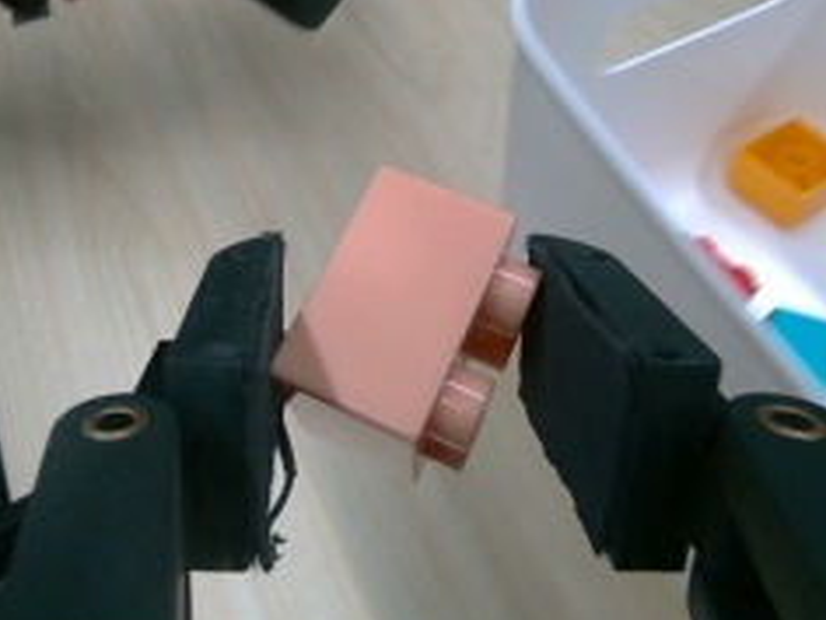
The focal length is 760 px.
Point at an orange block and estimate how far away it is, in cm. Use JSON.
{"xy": [796, 166], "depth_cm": 29.9}
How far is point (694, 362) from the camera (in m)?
0.070
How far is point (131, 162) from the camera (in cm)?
36.3
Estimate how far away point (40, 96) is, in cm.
39.4
